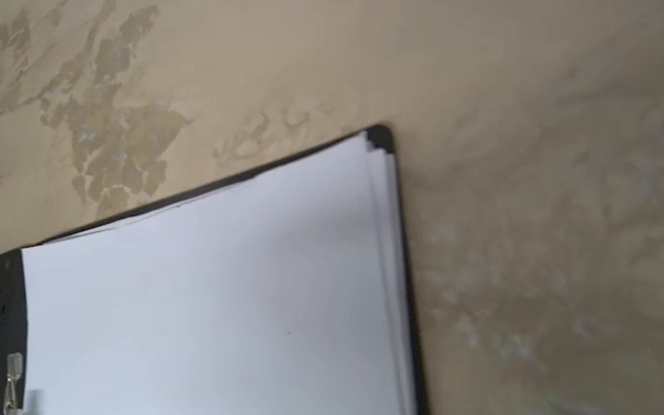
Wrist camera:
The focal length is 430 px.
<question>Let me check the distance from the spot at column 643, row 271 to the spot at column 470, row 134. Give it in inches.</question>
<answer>2.4 in</answer>
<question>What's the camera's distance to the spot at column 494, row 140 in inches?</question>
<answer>6.5 in</answer>
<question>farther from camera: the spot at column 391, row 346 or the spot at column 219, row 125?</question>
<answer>the spot at column 219, row 125</answer>
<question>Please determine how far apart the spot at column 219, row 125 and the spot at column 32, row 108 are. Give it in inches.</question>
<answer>8.0 in</answer>
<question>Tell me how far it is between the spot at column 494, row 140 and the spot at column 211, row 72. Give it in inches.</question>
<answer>5.7 in</answer>
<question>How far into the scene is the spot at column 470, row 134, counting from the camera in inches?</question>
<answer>6.7 in</answer>
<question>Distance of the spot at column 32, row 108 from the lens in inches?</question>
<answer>12.1 in</answer>
